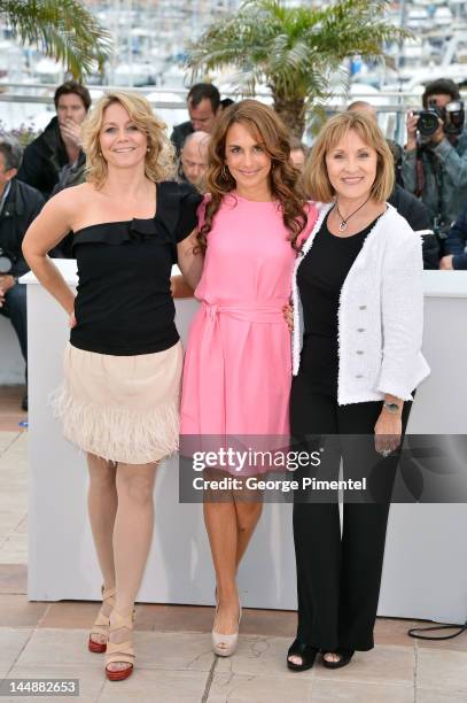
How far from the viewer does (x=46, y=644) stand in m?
3.60

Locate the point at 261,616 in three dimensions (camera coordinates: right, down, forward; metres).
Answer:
(0.10, 0.93, 3.85)

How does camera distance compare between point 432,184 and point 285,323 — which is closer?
point 285,323

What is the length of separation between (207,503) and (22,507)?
1.69 meters

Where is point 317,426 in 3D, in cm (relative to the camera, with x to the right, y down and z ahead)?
(25, 22, 326)

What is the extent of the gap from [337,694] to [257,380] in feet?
3.21

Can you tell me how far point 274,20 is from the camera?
1030 cm

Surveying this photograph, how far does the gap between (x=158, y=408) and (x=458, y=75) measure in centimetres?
2058

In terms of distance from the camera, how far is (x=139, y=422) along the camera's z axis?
3.32 meters

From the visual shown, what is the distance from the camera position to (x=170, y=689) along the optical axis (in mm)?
3326

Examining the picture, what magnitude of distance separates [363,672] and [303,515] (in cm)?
55

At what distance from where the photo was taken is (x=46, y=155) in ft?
25.1

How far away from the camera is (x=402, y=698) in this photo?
10.8ft

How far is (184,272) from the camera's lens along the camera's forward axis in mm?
3496

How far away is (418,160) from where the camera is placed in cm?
670

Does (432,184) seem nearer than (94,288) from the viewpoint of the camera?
No

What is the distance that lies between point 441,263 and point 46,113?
609 cm

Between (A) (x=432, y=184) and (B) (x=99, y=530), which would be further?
(A) (x=432, y=184)

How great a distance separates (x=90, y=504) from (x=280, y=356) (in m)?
0.78

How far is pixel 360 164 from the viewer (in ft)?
10.6

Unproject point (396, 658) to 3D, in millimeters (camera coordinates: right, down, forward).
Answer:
(528, 995, 3545)
